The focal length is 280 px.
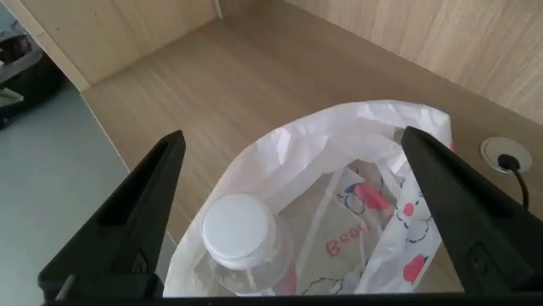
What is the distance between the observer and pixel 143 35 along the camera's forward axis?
20.85 inches

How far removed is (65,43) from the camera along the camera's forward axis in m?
0.463

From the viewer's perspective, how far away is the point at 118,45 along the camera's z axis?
511mm

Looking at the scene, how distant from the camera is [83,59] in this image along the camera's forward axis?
49.1 cm

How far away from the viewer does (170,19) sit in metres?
0.543

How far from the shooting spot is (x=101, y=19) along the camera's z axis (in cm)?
47.4

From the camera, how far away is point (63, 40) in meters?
0.457

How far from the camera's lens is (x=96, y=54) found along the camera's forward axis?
498mm

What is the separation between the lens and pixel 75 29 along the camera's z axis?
1.506 ft
